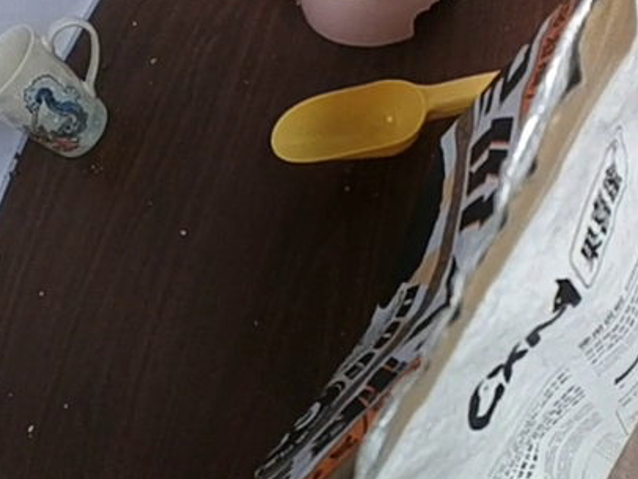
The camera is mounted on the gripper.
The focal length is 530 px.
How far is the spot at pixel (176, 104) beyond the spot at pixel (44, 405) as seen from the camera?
2.8 inches
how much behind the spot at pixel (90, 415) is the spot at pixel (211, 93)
3.1 inches
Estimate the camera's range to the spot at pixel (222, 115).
19.4 inches
